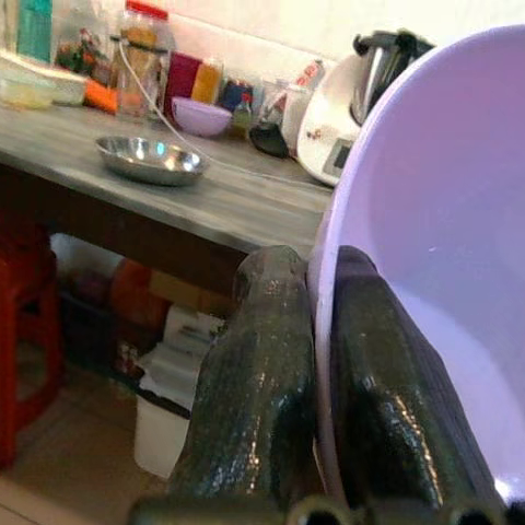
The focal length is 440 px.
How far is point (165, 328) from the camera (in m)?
1.123
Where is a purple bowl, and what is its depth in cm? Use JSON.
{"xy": [200, 119], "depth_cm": 97.8}
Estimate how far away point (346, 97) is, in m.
0.915
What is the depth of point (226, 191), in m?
0.633
